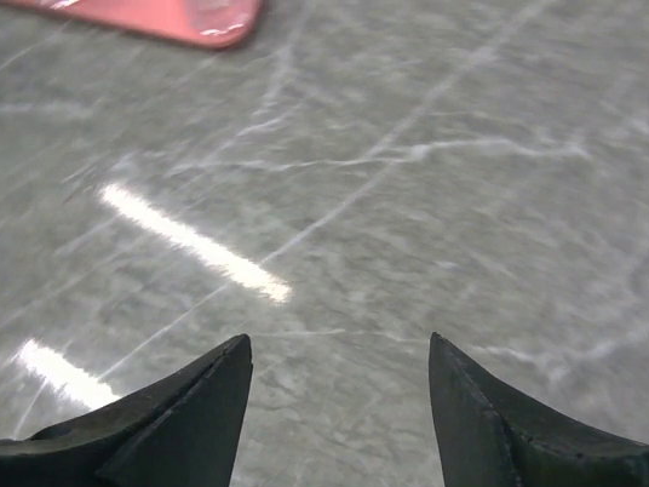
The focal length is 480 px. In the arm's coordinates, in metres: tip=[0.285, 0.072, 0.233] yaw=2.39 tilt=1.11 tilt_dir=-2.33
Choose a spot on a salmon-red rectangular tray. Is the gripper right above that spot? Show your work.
Salmon-red rectangular tray: at (204, 23)
Going straight down, the gripper lands at: (345, 380)
Error right in the image ≈ -0.131 m
Error up in the image ≈ 0.317 m
Image right, in the arm's axes = (cos(yaw), sin(yaw)) = (cos(2.39), sin(2.39)) = (-0.731, 0.683)
Image up, in the arm's axes = (-sin(yaw), cos(yaw)) = (-0.683, -0.731)
Move = error right × image right + error up × image up = -0.131 × (-0.731, 0.683) + 0.317 × (-0.683, -0.731) = (-0.121, -0.321) m
New position = tip + move = (0.285, 0.072) + (-0.121, -0.321) = (0.164, -0.249) m
Distance to move = √((-0.121)² + (-0.321)²) = 0.343 m
Lined up (within 0.02 m)? 0.343 ≥ 0.02, so no
